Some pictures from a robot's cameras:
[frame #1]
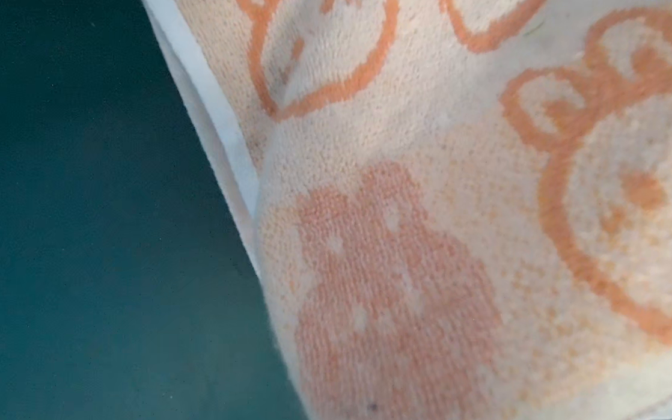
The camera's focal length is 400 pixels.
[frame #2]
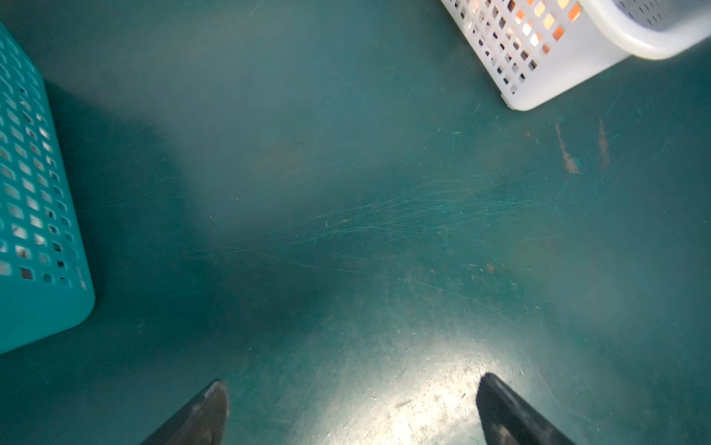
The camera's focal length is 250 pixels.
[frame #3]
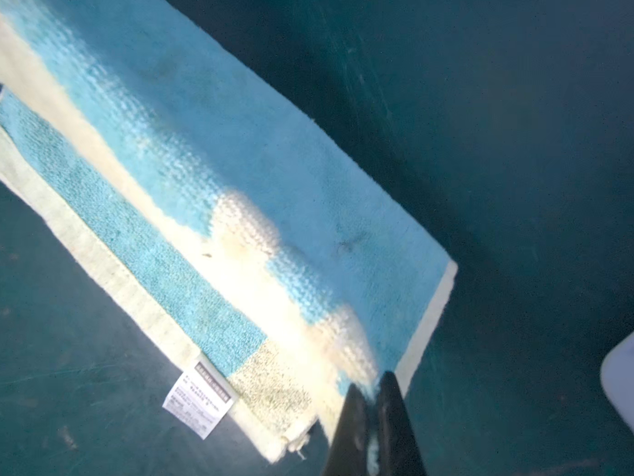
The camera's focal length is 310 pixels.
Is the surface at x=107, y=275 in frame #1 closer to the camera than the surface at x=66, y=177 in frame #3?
yep
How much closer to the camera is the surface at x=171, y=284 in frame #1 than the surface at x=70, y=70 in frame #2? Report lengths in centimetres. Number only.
4.2
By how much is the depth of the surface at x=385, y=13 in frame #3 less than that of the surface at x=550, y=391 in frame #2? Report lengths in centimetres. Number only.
3.6
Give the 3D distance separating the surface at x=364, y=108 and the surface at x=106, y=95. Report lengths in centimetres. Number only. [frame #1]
9.3
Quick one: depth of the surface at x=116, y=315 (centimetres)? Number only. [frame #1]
16.3
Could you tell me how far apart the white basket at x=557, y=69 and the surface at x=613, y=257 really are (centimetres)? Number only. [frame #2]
16.8
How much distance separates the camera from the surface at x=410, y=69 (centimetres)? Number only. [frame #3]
16.4
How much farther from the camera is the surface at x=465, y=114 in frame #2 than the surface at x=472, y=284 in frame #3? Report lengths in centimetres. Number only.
7.5
